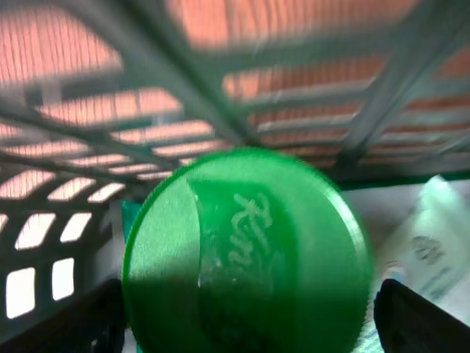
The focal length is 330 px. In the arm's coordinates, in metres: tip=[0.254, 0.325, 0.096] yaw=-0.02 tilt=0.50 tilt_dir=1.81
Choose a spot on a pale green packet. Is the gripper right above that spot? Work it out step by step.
Pale green packet: at (444, 254)
Going straight down, the gripper lands at: (246, 296)
Error right in the image ≈ 0.077 m
Error up in the image ≈ 0.005 m
Image right, in the arm's axes = (cos(yaw), sin(yaw)) = (cos(-0.02), sin(-0.02)) = (1.000, -0.020)
Image up, in the arm's axes = (-sin(yaw), cos(yaw)) = (0.020, 1.000)
Move = error right * image right + error up * image up = 0.077 * (1.000, -0.020) + 0.005 * (0.020, 1.000) = (0.077, 0.003) m
New position = tip + move = (0.254, 0.325) + (0.077, 0.003) = (0.331, 0.328) m
Distance to move = sqrt(0.077^2 + 0.003^2) = 0.077 m
Lined up (within 0.02 m)? 0.077 >= 0.02, so no
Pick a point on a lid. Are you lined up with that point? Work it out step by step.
Lid: at (248, 270)
Going straight down, the gripper lands at: (246, 296)
Error right in the image ≈ 0.003 m
Error up in the image ≈ 0.011 m
Image right, in the arm's axes = (cos(yaw), sin(yaw)) = (cos(-0.02), sin(-0.02)) = (1.000, -0.020)
Image up, in the arm's axes = (-sin(yaw), cos(yaw)) = (0.020, 1.000)
Move = error right * image right + error up * image up = 0.003 * (1.000, -0.020) + 0.011 * (0.020, 1.000) = (0.003, 0.011) m
New position = tip + move = (0.254, 0.325) + (0.003, 0.011) = (0.257, 0.336) m
Distance to move = sqrt(0.003^2 + 0.011^2) = 0.011 m
Lined up (within 0.02 m)? 0.011 < 0.02, so yes
